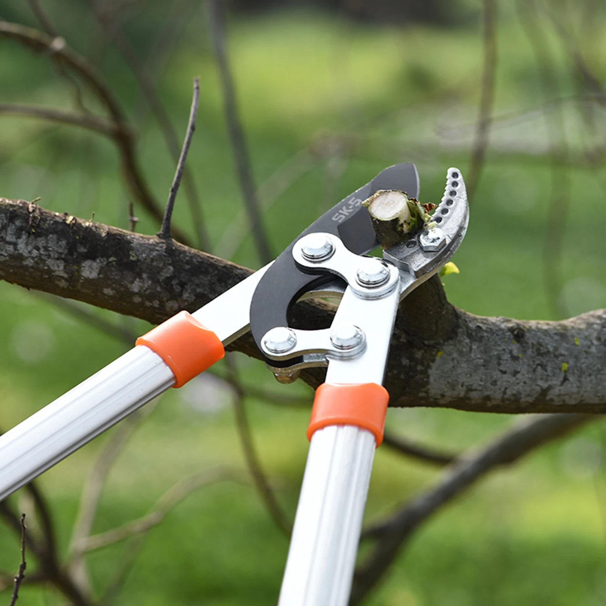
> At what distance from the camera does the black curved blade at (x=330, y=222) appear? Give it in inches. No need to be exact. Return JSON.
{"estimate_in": 20}
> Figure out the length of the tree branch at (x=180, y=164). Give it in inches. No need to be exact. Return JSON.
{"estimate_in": 3}
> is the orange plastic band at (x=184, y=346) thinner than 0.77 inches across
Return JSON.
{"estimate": false}
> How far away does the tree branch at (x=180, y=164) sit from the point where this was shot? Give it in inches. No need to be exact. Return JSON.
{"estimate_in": 20}
